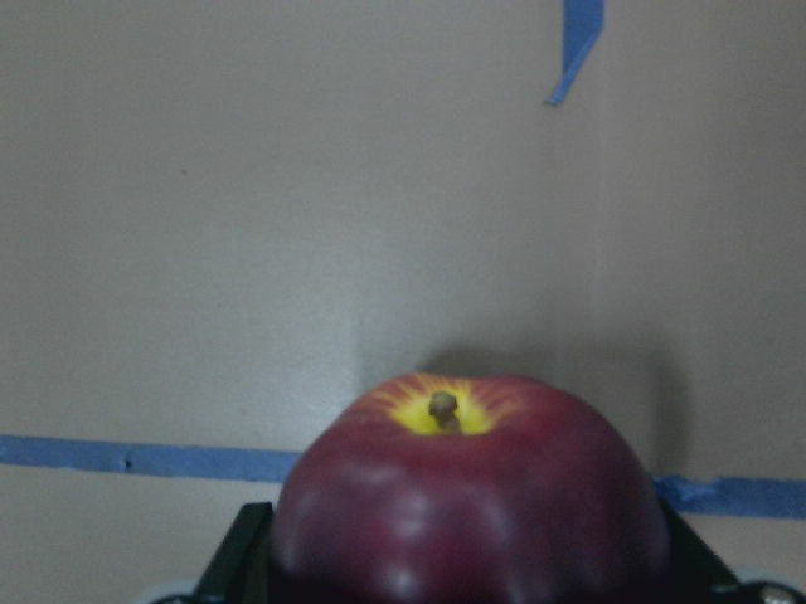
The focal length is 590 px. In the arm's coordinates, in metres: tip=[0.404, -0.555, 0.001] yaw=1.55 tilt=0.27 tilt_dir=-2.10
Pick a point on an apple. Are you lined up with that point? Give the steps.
Apple: pixel (466, 491)
Going straight down, the gripper lands at: (450, 508)
Error right in the picture ≈ 0.013 m
Error up in the picture ≈ 0.021 m
Picture right, in the arm's axes = (cos(yaw), sin(yaw)) = (cos(1.55), sin(1.55)) = (0.021, 1.000)
Picture up, in the arm's axes = (-sin(yaw), cos(yaw)) = (-1.000, 0.021)
Move = error right × picture right + error up × picture up = 0.013 × (0.021, 1.000) + 0.021 × (-1.000, 0.021) = (-0.021, 0.013) m
Goal = tip + move = (0.404, -0.555) + (-0.021, 0.013) = (0.383, -0.542) m
Length of the move = √((-0.021)² + 0.013²) = 0.025 m
Lined up (within 0.02 m)? 0.025 ≥ 0.02, so no
